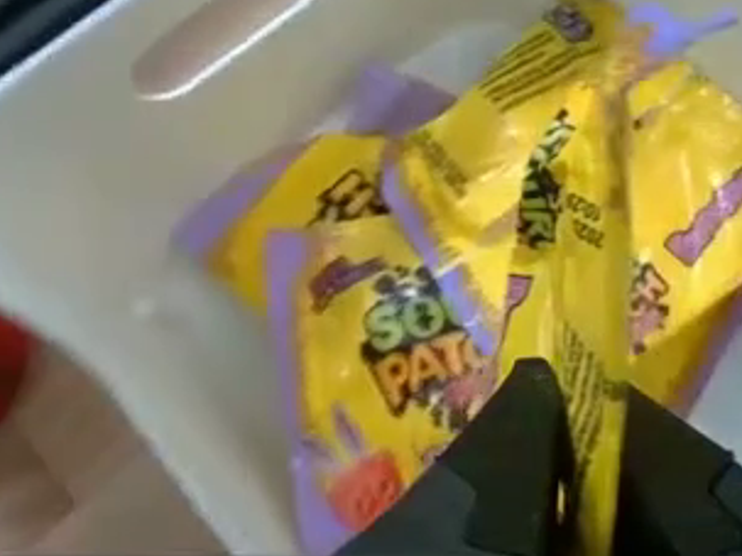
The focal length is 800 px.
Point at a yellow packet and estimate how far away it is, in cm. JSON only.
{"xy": [380, 361], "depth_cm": 17.0}
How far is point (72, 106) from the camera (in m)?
0.141
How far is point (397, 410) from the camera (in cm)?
16.6
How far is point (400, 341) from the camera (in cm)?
17.0
